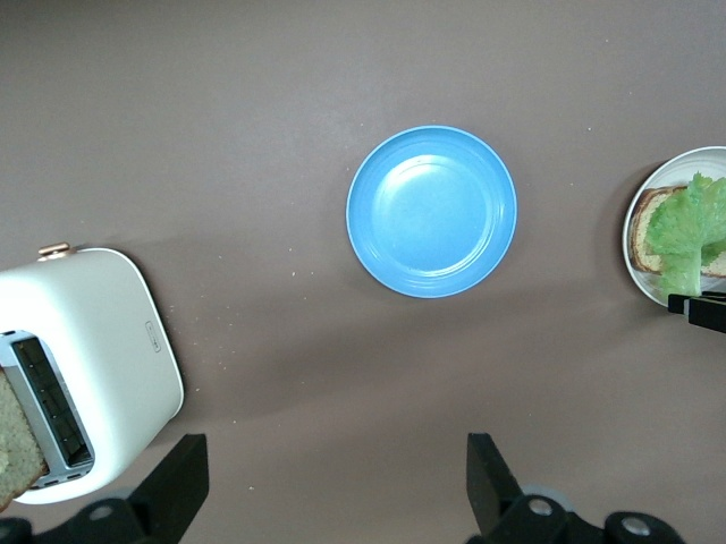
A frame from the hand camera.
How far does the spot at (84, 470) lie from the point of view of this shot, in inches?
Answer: 16.1 in
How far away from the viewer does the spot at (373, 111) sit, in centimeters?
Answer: 50.7 cm
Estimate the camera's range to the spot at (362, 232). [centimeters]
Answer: 51.8 cm
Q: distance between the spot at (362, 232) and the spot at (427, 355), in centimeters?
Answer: 17.9 cm
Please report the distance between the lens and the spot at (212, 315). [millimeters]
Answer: 547 mm
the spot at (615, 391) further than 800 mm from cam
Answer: no
